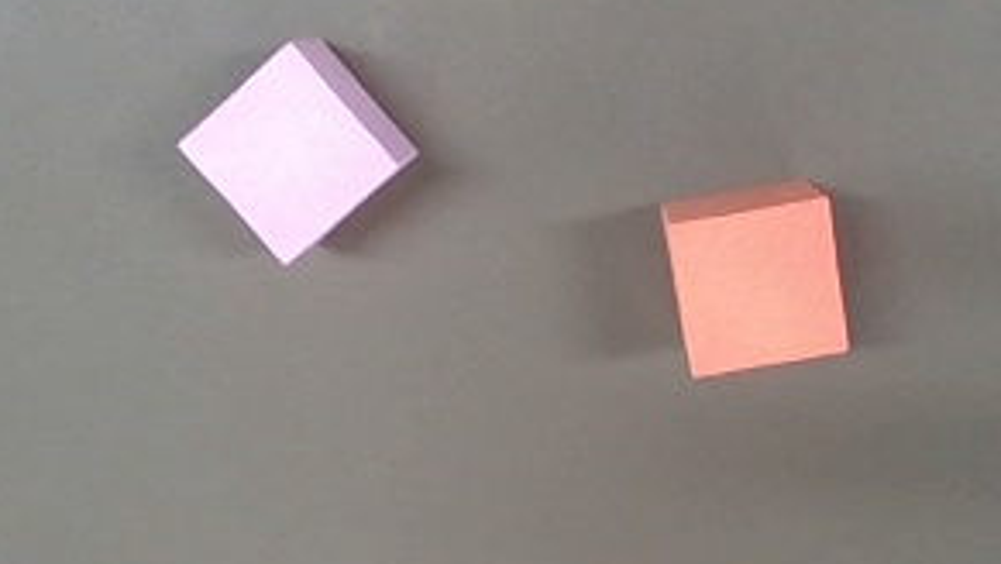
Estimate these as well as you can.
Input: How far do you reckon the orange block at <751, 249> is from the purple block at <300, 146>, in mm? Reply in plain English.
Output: Just about 173 mm.
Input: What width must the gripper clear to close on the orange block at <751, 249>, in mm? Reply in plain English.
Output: Approximately 62 mm.
